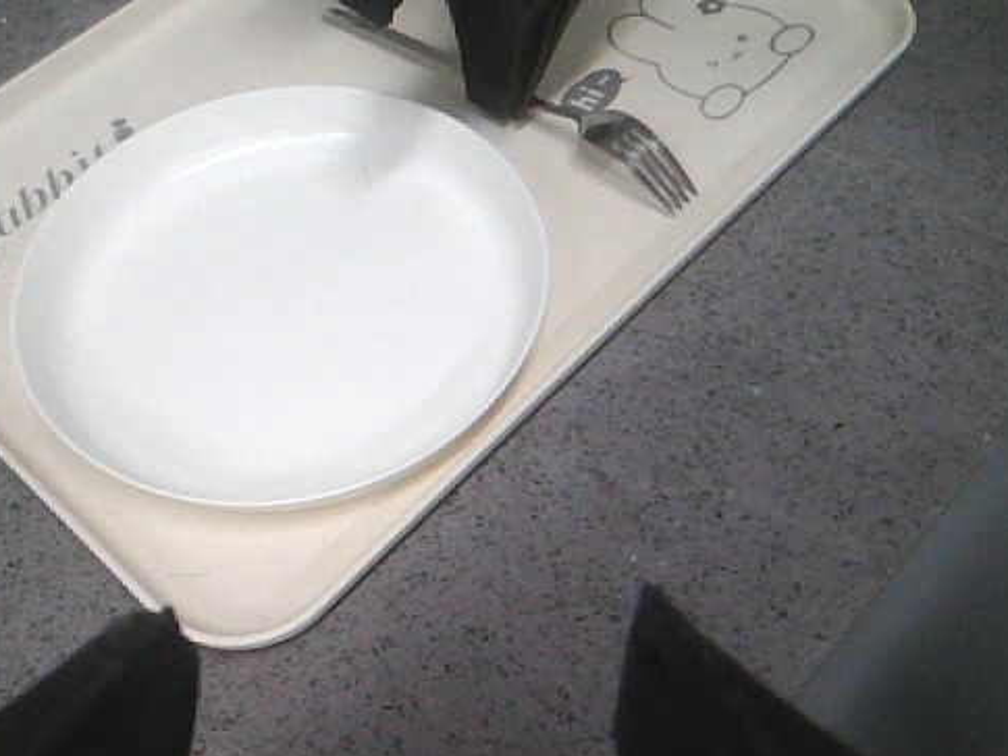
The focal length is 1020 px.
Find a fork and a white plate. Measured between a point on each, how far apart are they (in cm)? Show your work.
Fork: pixel (624, 136), depth ≈ 37.3 cm
White plate: pixel (277, 300), depth ≈ 36.4 cm
Gap in the image plane ≈ 14.0 cm
Depth gap = 37.3 − 36.4 = 0.9 cm
Straight-line distance = √(gap in the image plane² + depth gap²) = √(14.0² + 0.9²) = 14.0 cm
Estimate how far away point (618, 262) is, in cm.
36.3
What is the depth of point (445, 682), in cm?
29.3
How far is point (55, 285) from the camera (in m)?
0.364
